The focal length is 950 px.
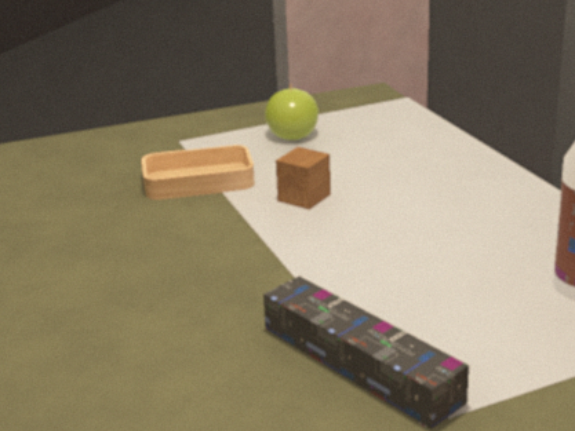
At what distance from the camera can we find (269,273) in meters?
0.979

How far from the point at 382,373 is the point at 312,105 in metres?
0.566

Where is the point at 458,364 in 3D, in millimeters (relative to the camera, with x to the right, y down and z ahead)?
(137, 119, 761)

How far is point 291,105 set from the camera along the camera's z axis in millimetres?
1252

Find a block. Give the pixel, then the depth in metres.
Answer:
(304, 178), 1.087 metres

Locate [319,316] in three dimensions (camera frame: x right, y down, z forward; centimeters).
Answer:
(2.8, 8.8, 83.2)

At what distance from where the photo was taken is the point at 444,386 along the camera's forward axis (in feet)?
2.441

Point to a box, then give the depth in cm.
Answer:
(368, 350), 78.3 cm

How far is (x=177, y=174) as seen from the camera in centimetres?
120.1

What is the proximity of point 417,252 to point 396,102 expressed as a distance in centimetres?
45.4

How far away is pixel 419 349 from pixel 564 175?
22.8cm

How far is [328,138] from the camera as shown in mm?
1293

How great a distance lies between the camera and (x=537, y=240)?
1.016 meters

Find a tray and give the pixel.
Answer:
(197, 165)

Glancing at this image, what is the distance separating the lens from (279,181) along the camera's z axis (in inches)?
43.75

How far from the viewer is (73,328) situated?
904 millimetres
